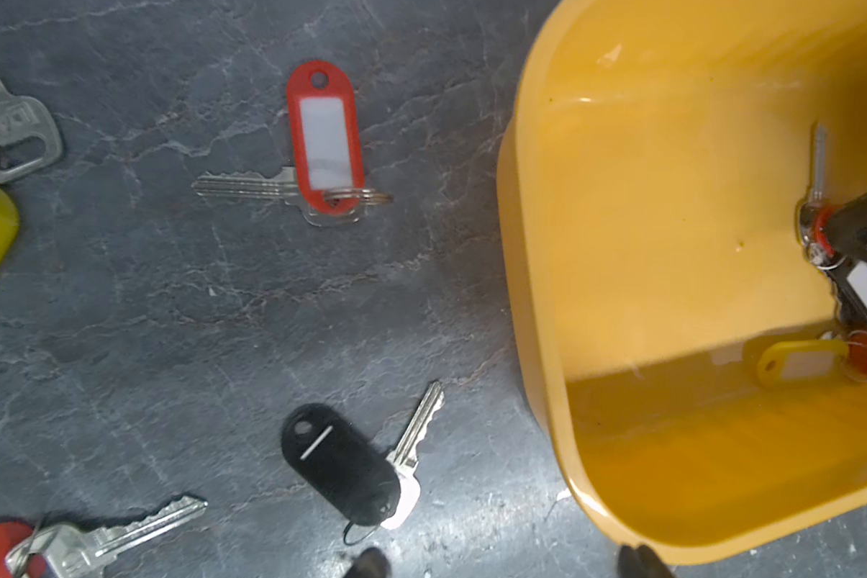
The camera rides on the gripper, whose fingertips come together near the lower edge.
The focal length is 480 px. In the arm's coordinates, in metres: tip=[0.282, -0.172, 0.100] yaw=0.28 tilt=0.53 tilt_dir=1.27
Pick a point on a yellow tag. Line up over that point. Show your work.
Yellow tag: pixel (793, 363)
Spot straight below the gripper: (429, 427)
Error right in the image ≈ 0.168 m
Error up in the image ≈ 0.015 m
Image right, in the arm's axes = (cos(yaw), sin(yaw)) = (cos(0.28), sin(0.28)) = (0.961, 0.276)
Image up, in the arm's axes = (-sin(yaw), cos(yaw)) = (-0.276, 0.961)
Move = error right × image right + error up × image up = 0.168 × (0.961, 0.276) + 0.015 × (-0.276, 0.961) = (0.157, 0.061) m
Target = tip + move = (0.282, -0.172) + (0.157, 0.061) = (0.439, -0.111) m
Distance to move = √(0.157² + 0.061²) = 0.168 m
Lined up to begin with (within 0.02 m)? 0.168 ≥ 0.02, so no
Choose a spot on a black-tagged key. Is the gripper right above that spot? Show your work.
Black-tagged key: pixel (329, 453)
Spot straight below the gripper: (429, 427)
Error right in the image ≈ -0.036 m
Error up in the image ≈ -0.004 m
Image right, in the arm's axes = (cos(yaw), sin(yaw)) = (cos(0.28), sin(0.28)) = (0.961, 0.276)
Image up, in the arm's axes = (-sin(yaw), cos(yaw)) = (-0.276, 0.961)
Move = error right × image right + error up × image up = -0.036 × (0.961, 0.276) + (-0.004) × (-0.276, 0.961) = (-0.033, -0.014) m
Target = tip + move = (0.282, -0.172) + (-0.033, -0.014) = (0.249, -0.186) m
Distance to move = √((-0.033)² + (-0.014)²) = 0.036 m
Lined up (within 0.02 m)? 0.036 ≥ 0.02, so no
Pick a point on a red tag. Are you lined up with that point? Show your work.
Red tag: pixel (329, 161)
Spot straight below the gripper: (429, 427)
Error right in the image ≈ -0.035 m
Error up in the image ≈ 0.092 m
Image right, in the arm's axes = (cos(yaw), sin(yaw)) = (cos(0.28), sin(0.28)) = (0.961, 0.276)
Image up, in the arm's axes = (-sin(yaw), cos(yaw)) = (-0.276, 0.961)
Move = error right × image right + error up × image up = -0.035 × (0.961, 0.276) + 0.092 × (-0.276, 0.961) = (-0.059, 0.079) m
Target = tip + move = (0.282, -0.172) + (-0.059, 0.079) = (0.223, -0.093) m
Distance to move = √((-0.059)² + 0.079²) = 0.099 m
Lined up (within 0.02 m)? 0.099 ≥ 0.02, so no
